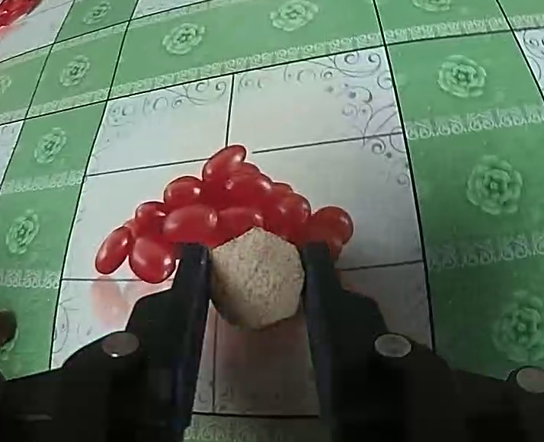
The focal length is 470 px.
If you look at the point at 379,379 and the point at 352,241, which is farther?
the point at 352,241

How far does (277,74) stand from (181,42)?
0.202 feet

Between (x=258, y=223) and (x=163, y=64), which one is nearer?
(x=258, y=223)

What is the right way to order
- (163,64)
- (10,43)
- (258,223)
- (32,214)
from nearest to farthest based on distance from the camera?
(258,223), (32,214), (163,64), (10,43)

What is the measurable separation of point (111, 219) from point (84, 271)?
2.4 cm

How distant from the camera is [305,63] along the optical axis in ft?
0.628

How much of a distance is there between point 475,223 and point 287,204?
0.064 meters

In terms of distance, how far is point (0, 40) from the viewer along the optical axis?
0.287 meters

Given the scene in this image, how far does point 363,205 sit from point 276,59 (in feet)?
0.269

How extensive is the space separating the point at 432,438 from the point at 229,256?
0.241 feet

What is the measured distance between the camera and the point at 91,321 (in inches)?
6.43

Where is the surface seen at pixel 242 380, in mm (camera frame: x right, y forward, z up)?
(-9, 142, -51)

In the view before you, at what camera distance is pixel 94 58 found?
9.28 inches

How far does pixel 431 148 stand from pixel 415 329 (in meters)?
0.064

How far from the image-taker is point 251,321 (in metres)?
0.119

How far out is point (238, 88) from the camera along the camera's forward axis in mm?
196

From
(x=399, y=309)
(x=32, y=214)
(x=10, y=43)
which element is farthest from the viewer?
(x=10, y=43)

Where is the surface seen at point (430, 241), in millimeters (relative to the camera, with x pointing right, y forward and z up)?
(51, 144, -8)

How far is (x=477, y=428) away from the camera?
66 millimetres

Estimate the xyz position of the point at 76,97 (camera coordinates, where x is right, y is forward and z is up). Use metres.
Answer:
(-0.103, 0.226, 0.063)

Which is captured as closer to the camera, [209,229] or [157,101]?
[209,229]

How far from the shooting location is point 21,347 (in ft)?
0.546

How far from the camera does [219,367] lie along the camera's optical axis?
0.476 ft
